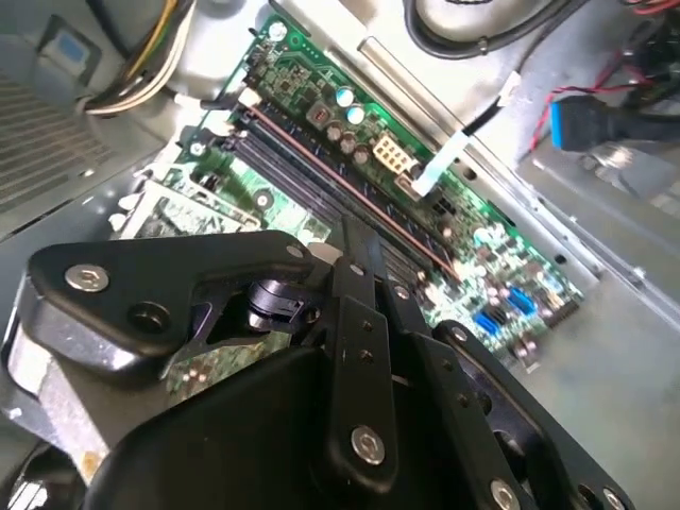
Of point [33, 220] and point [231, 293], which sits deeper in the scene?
point [33, 220]
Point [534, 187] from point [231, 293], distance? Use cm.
17.6
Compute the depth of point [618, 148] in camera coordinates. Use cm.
16.7
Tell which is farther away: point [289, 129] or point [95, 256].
point [289, 129]
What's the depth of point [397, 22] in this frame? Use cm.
20.7
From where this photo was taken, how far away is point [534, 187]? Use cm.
21.2
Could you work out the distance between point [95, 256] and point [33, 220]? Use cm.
8.2
